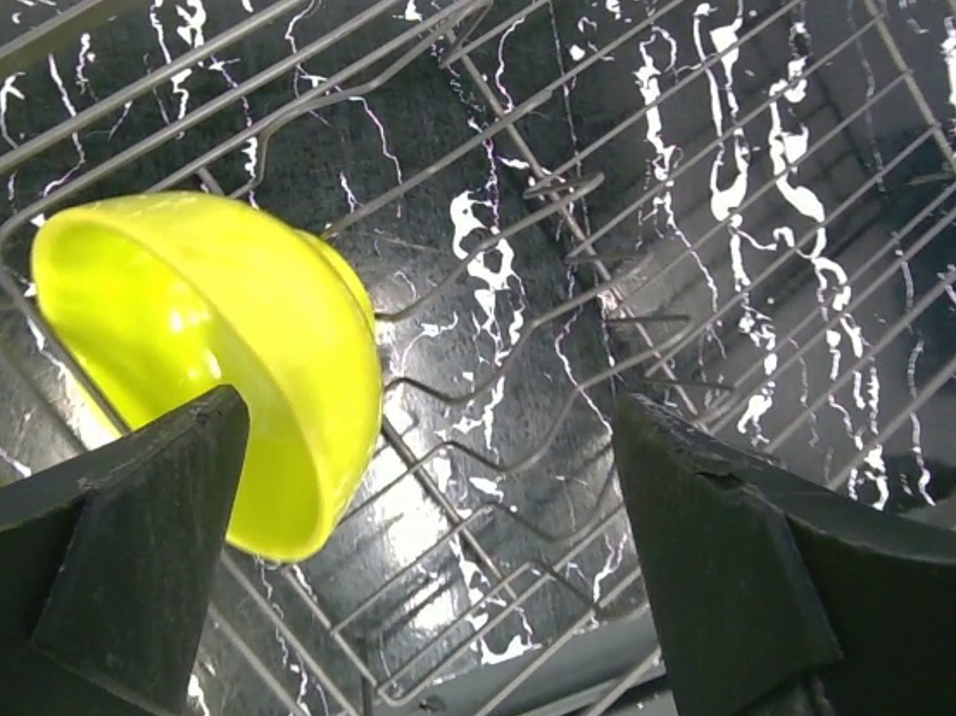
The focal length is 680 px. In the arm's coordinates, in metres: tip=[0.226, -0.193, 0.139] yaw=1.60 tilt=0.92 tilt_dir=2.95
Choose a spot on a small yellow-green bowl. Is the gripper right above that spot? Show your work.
Small yellow-green bowl: at (118, 275)
Going straight down, the gripper lands at: (397, 397)
Offset right in the picture ≈ -0.076 m
Offset up in the picture ≈ 0.034 m
Picture right, in the arm's axes = (cos(yaw), sin(yaw)) = (cos(1.60), sin(1.60)) = (-0.029, 1.000)
Picture up, in the arm's axes = (-sin(yaw), cos(yaw)) = (-1.000, -0.029)
Move = offset right · picture right + offset up · picture up = -0.076 · (-0.029, 1.000) + 0.034 · (-1.000, -0.029) = (-0.032, -0.077) m
Target = tip + move = (0.226, -0.193) + (-0.032, -0.077) = (0.194, -0.270) m
Distance to move = √((-0.032)² + (-0.077)²) = 0.083 m
Lined up (within 0.02 m)? 0.083 ≥ 0.02, so no
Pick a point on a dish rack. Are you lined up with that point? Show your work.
Dish rack: at (566, 238)
Going straight down, the gripper lands at: (397, 397)
Offset right in the picture ≈ 0.097 m
Offset up in the picture ≈ 0.061 m
Picture right, in the arm's axes = (cos(yaw), sin(yaw)) = (cos(1.60), sin(1.60)) = (-0.029, 1.000)
Picture up, in the arm's axes = (-sin(yaw), cos(yaw)) = (-1.000, -0.029)
Move = offset right · picture right + offset up · picture up = 0.097 · (-0.029, 1.000) + 0.061 · (-1.000, -0.029) = (-0.064, 0.095) m
Target = tip + move = (0.226, -0.193) + (-0.064, 0.095) = (0.162, -0.098) m
Distance to move = √((-0.064)² + 0.095²) = 0.115 m
Lined up (within 0.02 m)? 0.115 ≥ 0.02, so no
